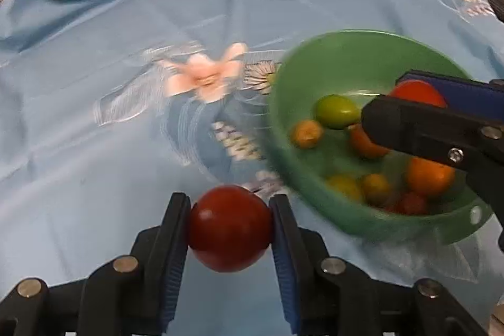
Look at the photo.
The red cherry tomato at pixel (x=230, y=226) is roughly 3.0 cm across.
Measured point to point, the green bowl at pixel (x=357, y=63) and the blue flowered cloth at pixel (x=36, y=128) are 35.1 cm apart.
